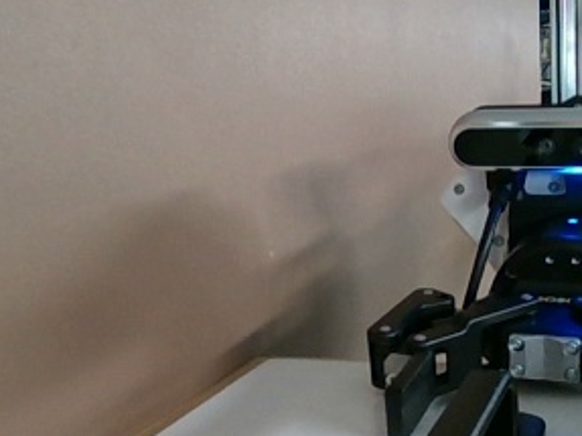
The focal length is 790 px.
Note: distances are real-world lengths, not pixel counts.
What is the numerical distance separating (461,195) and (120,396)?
183 millimetres

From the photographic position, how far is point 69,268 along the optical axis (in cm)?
30.6

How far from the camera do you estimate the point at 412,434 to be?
29.3cm

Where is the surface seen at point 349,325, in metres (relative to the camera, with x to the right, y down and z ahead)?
(0.042, 0.076, 0.551)

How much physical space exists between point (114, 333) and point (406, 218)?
388 mm

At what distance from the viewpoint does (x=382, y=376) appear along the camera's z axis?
0.33 metres

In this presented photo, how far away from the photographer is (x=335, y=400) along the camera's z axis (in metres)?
0.34

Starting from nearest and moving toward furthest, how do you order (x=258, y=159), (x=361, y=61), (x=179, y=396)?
(x=179, y=396) < (x=258, y=159) < (x=361, y=61)

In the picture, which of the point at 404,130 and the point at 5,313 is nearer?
the point at 5,313

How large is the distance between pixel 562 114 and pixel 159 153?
6.88 inches

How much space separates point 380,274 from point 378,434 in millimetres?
317

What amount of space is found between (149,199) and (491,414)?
0.600ft

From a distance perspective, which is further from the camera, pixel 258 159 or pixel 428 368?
pixel 258 159

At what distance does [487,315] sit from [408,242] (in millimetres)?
361

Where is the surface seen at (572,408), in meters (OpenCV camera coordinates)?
(0.114, 0.077, 0.301)

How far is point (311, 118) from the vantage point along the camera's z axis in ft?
1.65

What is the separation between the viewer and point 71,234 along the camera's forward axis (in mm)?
308

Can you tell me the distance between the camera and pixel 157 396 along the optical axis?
35.0 centimetres

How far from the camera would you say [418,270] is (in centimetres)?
70.0

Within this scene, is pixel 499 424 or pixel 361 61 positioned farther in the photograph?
pixel 361 61

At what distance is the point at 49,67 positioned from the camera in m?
0.30

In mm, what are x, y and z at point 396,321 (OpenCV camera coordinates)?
(45, 44, 332)

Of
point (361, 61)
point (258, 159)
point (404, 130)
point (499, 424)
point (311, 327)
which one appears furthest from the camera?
point (404, 130)
